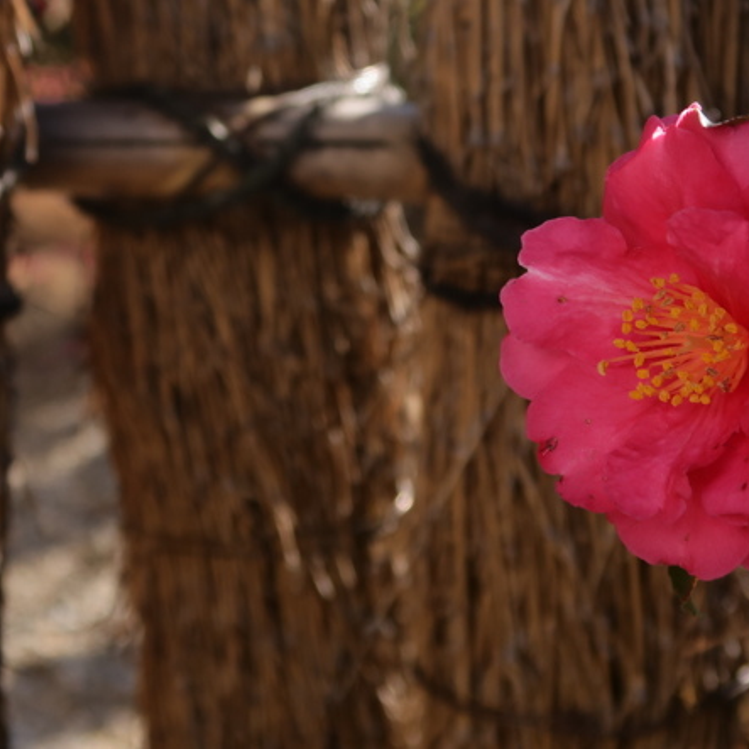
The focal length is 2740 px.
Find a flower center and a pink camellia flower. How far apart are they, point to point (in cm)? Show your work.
Flower center: at (680, 344), depth ≈ 53.0 cm
Pink camellia flower: at (732, 347), depth ≈ 52.3 cm
Gap across the image ≈ 0.9 cm
Depth gap = 53.0 - 52.3 = 0.7 cm
Distance = sqrt(gap across the image^2 + depth gap^2) = sqrt(0.9^2 + 0.7^2) = 1.1 cm
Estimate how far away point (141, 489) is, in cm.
99.9
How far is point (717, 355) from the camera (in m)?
0.524
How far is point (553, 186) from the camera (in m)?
0.811
